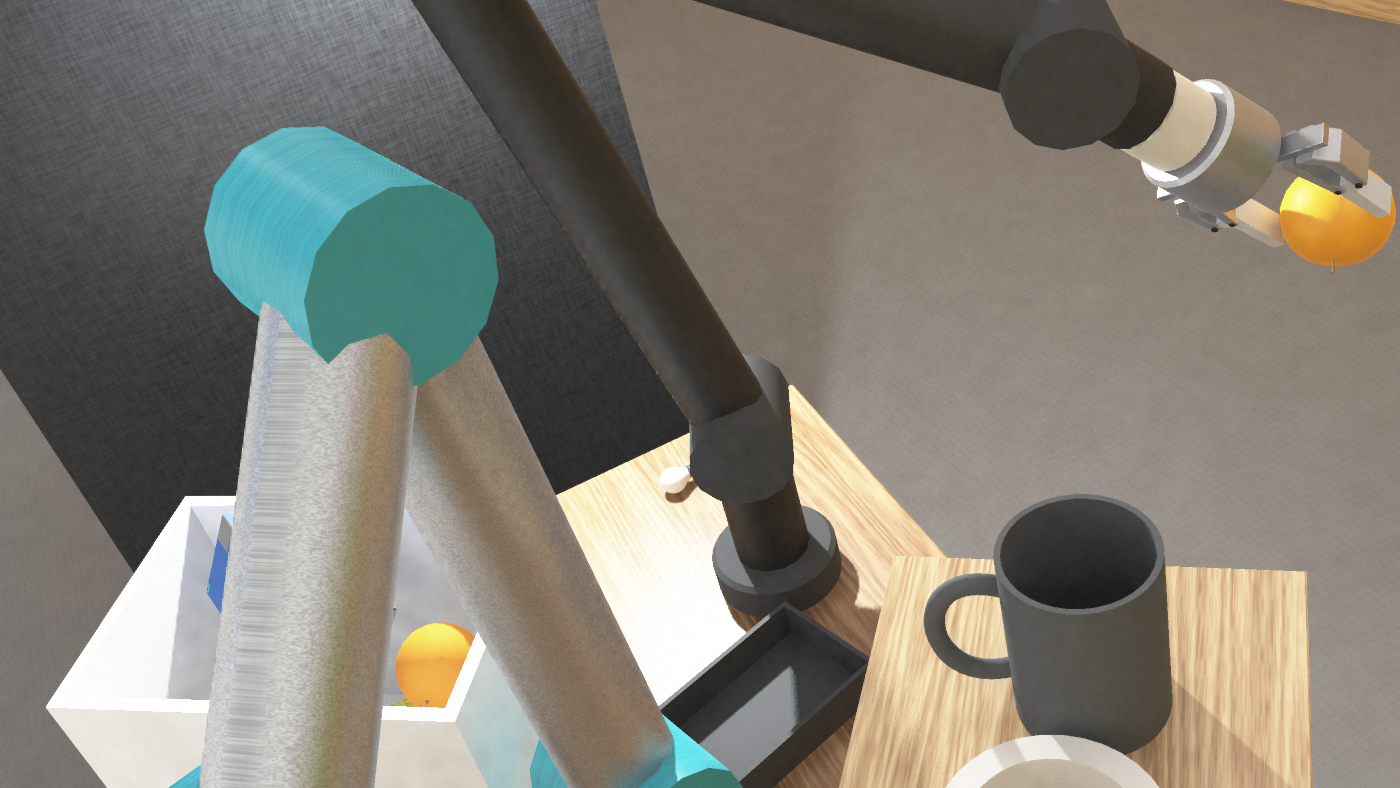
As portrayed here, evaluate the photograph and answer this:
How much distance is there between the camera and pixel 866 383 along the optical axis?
8.812ft

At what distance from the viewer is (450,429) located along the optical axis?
0.682 meters

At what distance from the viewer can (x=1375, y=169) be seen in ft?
9.288

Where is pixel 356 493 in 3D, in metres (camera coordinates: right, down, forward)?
(-0.138, 0.040, 0.608)

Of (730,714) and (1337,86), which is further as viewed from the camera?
(1337,86)

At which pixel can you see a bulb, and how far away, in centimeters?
(675,478), 134.5 centimeters

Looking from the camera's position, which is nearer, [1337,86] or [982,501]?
[982,501]

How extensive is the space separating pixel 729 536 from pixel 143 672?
1.512 ft

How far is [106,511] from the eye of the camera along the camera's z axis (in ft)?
5.335

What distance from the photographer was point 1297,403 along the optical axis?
2403 mm

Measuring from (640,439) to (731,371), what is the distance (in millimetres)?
782

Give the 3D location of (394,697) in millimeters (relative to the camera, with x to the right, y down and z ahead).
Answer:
(-250, 248, 1240)

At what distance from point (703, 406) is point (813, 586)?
0.194 meters

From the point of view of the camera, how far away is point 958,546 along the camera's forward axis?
91.78 inches

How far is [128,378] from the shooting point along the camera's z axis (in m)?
1.559

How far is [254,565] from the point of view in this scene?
59.9cm

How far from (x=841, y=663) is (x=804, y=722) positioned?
0.270ft

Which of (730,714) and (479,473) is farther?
(730,714)
